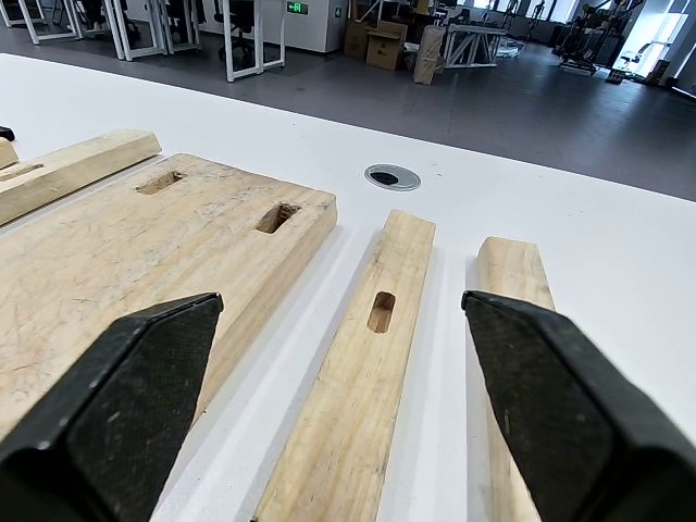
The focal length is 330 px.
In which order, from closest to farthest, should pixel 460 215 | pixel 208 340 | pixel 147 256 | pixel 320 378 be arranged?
1. pixel 208 340
2. pixel 320 378
3. pixel 147 256
4. pixel 460 215

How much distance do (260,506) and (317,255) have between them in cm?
15.9

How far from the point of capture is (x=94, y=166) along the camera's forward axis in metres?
0.260

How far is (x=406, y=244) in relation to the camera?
0.218 metres

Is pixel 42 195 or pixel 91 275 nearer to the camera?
pixel 91 275

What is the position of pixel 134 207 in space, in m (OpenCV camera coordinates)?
(-0.130, -0.045, 0.204)

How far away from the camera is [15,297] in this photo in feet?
0.464

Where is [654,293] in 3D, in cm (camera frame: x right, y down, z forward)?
(22.9, 1.0, 24.4)

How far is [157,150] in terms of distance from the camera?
0.313 meters

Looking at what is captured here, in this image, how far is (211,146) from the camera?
34.9cm

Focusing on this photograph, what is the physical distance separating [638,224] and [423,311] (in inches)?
10.97

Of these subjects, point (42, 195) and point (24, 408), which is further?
point (42, 195)

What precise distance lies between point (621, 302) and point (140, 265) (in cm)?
30.4

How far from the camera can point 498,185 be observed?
0.356 meters

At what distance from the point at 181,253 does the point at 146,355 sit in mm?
125

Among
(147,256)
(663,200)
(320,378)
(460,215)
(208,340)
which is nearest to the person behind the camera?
(208,340)

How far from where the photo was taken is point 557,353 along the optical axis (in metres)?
0.060

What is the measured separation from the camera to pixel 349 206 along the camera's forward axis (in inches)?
11.42

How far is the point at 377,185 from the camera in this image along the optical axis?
12.80 inches

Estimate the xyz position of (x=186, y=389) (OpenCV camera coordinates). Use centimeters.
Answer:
(-3.8, 2.7, 8.0)

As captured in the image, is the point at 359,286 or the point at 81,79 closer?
the point at 359,286

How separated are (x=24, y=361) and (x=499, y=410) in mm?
160

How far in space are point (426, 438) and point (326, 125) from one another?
0.402 meters
